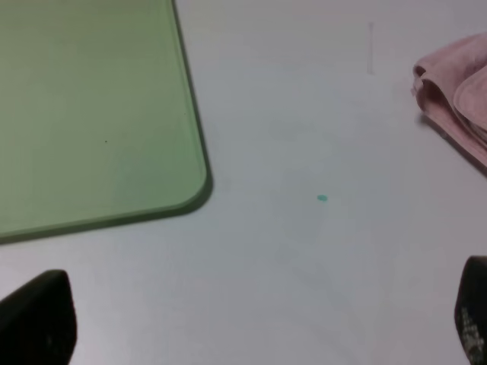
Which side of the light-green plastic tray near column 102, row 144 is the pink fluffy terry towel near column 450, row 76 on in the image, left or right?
Right.

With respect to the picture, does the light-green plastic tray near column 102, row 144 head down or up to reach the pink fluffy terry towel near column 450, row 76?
Up.

